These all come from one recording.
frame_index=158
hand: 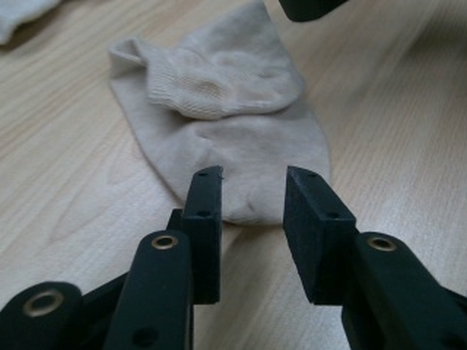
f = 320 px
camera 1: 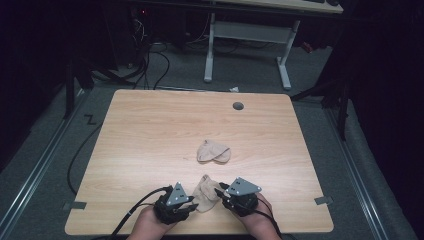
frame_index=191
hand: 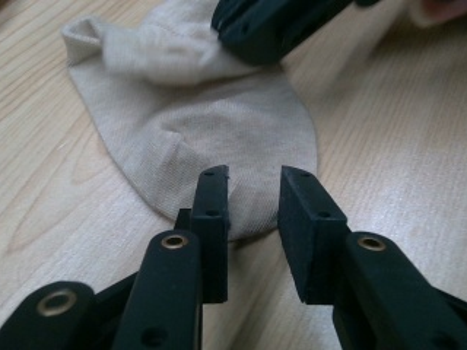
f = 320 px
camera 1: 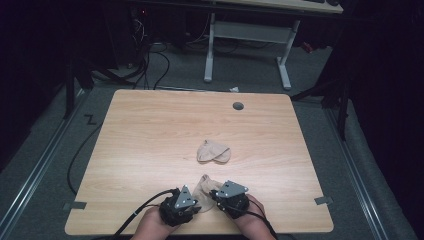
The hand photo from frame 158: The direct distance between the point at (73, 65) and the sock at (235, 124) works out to 99 mm.
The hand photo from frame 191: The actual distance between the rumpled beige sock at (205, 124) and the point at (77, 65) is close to 75 mm.
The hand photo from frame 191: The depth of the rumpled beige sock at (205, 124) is 106 mm.
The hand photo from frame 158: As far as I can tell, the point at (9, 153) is 132 mm from the camera.
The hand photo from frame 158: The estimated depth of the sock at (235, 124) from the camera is 125 mm.
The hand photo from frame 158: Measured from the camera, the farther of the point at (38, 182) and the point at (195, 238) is the point at (38, 182).
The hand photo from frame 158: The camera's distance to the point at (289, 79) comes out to 151 mm.
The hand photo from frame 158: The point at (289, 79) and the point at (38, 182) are 120 mm apart.
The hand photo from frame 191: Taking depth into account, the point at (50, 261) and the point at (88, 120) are 57 mm apart.
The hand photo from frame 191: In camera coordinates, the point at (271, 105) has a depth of 116 mm.
